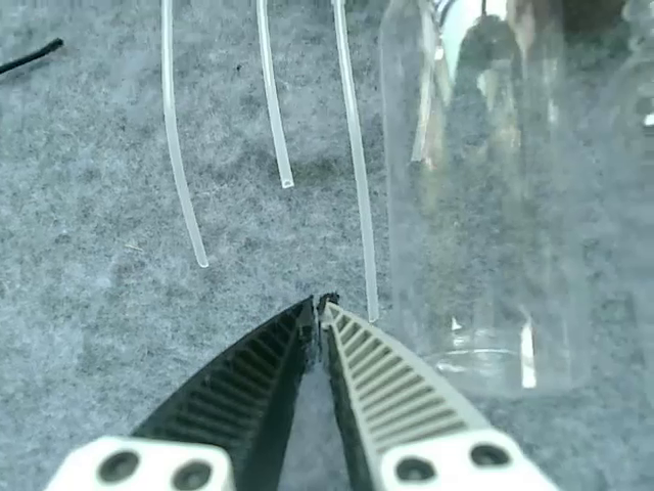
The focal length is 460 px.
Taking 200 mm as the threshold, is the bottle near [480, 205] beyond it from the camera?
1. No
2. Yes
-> 1. No
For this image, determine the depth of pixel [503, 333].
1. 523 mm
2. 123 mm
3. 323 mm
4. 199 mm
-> 2. 123 mm
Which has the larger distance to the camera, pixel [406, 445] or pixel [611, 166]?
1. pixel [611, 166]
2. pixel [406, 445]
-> 1. pixel [611, 166]
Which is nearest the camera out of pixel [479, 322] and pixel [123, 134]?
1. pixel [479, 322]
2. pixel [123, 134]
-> 1. pixel [479, 322]
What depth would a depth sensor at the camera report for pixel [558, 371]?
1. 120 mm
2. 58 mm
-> 1. 120 mm
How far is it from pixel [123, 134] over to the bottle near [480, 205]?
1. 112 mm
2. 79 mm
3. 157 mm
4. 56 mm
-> 1. 112 mm
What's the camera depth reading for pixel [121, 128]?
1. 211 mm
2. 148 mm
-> 2. 148 mm
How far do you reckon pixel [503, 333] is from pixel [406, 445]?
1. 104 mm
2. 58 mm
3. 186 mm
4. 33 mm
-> 2. 58 mm
